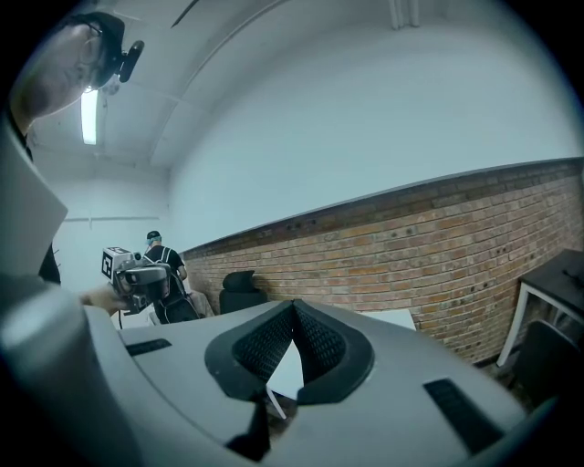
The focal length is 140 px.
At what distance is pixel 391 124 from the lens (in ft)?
1.609

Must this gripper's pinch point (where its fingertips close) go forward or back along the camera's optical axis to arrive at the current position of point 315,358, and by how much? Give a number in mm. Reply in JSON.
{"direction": "back", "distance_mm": 39}

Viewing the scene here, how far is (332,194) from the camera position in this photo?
68.1cm

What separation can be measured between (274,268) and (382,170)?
972 millimetres

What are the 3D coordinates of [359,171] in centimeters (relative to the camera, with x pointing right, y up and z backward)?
(33.1, 30.4, -60.4)

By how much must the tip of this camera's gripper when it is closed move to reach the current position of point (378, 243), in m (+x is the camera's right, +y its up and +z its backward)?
(0.491, 0.001, -0.598)

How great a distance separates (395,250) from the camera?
656 mm

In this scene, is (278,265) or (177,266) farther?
(177,266)

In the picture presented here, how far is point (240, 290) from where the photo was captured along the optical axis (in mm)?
1027

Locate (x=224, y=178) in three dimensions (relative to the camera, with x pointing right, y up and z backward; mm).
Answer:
(-609, 503, -1126)

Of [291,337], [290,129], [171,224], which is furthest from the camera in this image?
[171,224]

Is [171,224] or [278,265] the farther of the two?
[171,224]

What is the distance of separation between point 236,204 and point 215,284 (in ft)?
3.790

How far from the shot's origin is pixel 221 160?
1151mm

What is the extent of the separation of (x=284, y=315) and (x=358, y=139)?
81.3 cm

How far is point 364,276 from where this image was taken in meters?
0.746

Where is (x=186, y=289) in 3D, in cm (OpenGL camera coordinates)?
(-194.9, -102.9, -207.9)

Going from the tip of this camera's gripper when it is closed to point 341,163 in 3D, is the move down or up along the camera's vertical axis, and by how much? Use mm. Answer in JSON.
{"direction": "up", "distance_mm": 415}

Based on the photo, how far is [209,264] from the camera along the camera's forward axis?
1.628 meters

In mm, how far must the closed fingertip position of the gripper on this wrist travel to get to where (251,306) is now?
1016

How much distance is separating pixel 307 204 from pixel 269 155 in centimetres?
46.0

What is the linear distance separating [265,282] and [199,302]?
133.6 centimetres

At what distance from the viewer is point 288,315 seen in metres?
0.090

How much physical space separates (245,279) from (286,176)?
806 mm

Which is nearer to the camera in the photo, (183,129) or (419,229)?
(419,229)

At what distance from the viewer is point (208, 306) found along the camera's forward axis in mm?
1701

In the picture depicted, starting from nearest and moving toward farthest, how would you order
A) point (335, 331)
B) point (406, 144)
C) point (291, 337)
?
point (335, 331)
point (291, 337)
point (406, 144)
